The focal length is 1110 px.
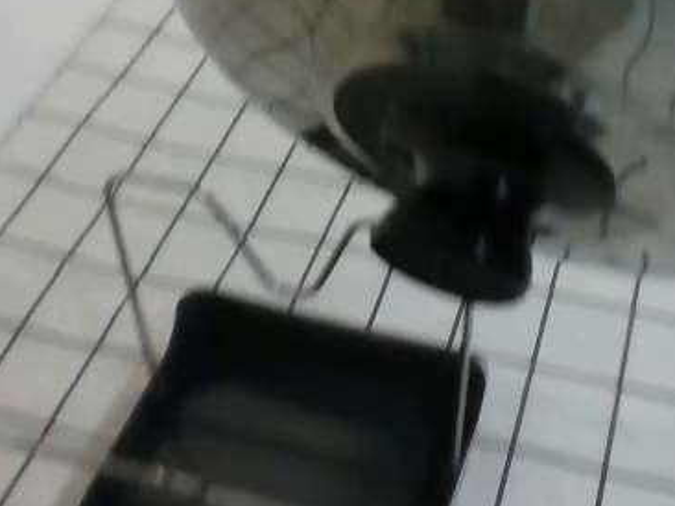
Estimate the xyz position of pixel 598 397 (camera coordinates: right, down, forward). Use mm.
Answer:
(124, 69, 529)

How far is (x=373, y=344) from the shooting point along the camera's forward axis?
21.55 inches

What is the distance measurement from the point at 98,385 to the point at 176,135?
18.8 centimetres

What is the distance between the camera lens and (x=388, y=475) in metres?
0.514

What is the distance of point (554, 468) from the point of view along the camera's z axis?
19.89 inches

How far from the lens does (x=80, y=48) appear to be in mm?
751

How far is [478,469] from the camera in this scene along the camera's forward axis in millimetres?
510

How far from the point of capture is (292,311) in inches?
21.81

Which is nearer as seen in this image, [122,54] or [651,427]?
[651,427]

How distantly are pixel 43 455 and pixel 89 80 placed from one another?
283 mm

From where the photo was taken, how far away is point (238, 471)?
20.47 inches

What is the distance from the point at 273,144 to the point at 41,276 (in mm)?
158

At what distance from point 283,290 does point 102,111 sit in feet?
0.649

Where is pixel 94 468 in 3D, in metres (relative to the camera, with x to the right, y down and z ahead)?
(-0.112, 0.100, 0.530)

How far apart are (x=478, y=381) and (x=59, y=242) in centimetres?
25.1

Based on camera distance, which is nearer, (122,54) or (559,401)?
(559,401)

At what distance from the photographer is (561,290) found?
1.893 feet

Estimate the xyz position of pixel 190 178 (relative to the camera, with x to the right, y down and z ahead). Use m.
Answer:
(-0.087, -0.044, 0.660)

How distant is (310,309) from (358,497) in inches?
4.47

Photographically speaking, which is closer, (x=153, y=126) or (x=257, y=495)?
(x=257, y=495)

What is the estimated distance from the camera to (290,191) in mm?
647
